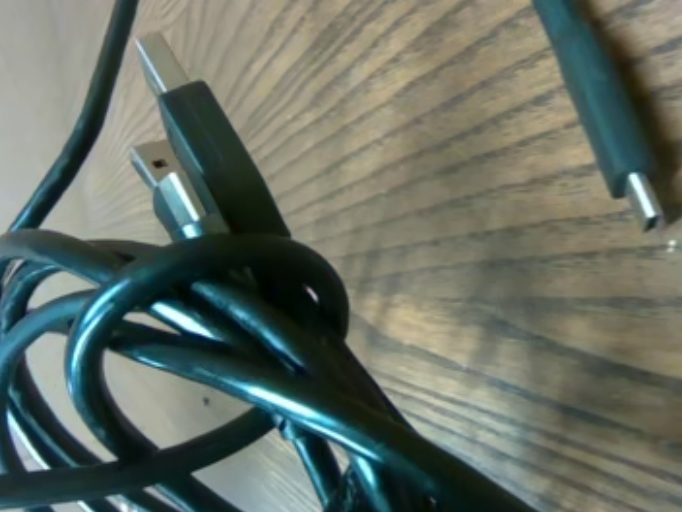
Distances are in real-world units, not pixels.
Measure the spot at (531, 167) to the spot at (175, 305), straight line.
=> About 65mm.
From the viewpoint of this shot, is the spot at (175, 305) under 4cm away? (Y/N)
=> N.
